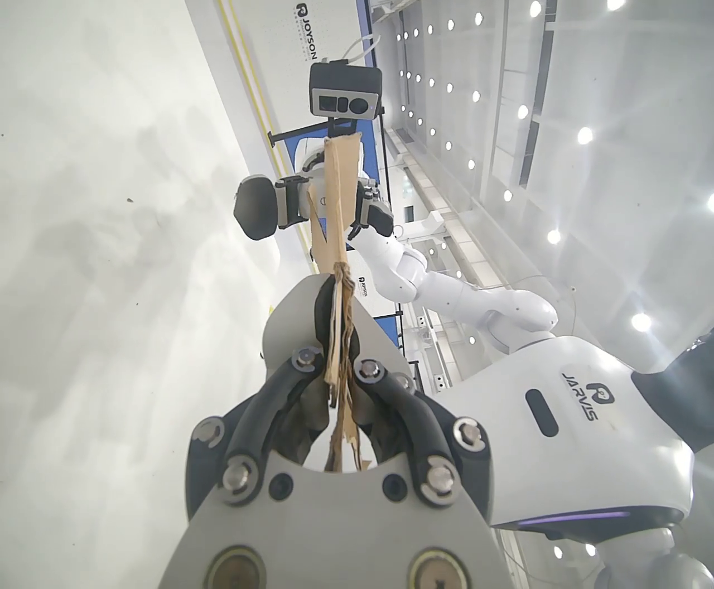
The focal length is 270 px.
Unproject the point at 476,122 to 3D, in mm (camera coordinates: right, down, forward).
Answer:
(2789, -3655, 5334)

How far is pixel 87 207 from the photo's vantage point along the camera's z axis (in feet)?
0.699

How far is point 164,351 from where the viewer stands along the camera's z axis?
0.913 ft

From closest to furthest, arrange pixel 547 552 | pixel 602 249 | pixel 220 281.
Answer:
pixel 220 281
pixel 602 249
pixel 547 552

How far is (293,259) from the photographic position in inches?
118.03

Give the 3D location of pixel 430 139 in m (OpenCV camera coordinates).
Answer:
(2.326, -4.151, 6.785)

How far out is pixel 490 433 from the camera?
398 mm

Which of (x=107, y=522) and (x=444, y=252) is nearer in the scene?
(x=107, y=522)

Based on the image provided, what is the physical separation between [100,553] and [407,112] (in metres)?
8.798

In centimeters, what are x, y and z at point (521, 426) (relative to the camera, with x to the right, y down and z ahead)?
(26.4, 18.7, 37.7)

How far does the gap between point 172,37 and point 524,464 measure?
0.786m

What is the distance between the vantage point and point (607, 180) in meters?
3.304

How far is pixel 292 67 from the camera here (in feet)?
7.562

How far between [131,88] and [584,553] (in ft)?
21.790

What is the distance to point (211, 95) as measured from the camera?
453mm

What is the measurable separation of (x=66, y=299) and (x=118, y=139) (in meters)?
0.175

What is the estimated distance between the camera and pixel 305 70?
2319mm

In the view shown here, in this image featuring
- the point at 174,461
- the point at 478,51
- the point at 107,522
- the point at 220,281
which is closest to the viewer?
the point at 107,522

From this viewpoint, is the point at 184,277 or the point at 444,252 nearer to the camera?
the point at 184,277

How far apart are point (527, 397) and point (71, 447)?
52.6 cm

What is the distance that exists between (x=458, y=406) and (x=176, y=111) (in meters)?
0.629

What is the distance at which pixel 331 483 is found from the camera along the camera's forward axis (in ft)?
0.193

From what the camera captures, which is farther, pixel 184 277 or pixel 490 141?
pixel 490 141
